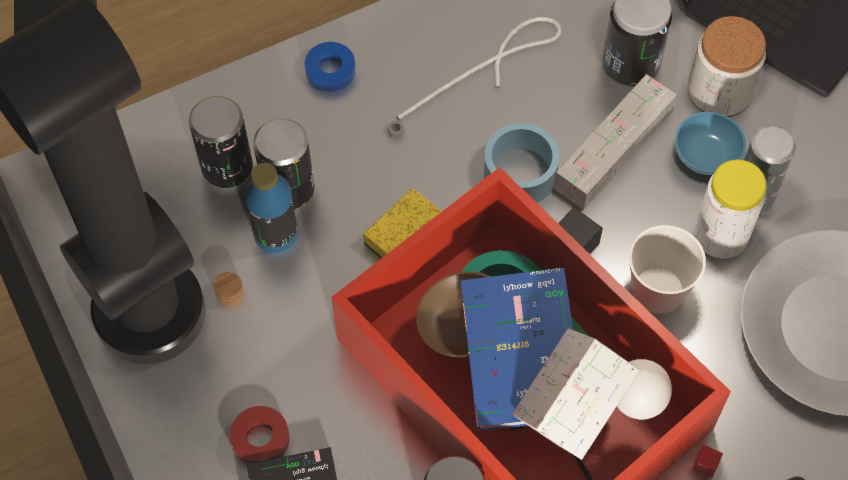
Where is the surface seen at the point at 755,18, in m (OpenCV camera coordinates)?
(0.443, -0.296, 2.071)

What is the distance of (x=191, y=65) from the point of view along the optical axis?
2834 millimetres

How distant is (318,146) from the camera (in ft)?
6.56

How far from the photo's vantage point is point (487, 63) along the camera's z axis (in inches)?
80.75

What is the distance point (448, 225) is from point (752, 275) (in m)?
0.38

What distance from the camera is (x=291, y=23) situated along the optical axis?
287.5 centimetres

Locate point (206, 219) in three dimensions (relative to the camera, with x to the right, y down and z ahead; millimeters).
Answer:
(-274, -26, 1953)

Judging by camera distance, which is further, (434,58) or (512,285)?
(434,58)

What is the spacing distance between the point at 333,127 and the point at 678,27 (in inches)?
19.07

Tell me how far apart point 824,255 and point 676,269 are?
185mm

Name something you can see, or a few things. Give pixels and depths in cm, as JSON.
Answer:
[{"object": "book", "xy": [511, 337], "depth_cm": 176.0}, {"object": "ball", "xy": [646, 391], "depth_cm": 169.3}]

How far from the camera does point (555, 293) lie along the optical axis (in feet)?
5.82

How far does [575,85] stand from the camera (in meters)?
2.04

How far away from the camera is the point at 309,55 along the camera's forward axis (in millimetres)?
2042

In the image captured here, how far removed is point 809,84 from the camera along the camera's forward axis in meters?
2.03

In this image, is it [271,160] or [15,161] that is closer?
[271,160]

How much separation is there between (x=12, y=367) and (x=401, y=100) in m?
0.93

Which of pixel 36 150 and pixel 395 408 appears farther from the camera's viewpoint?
pixel 395 408
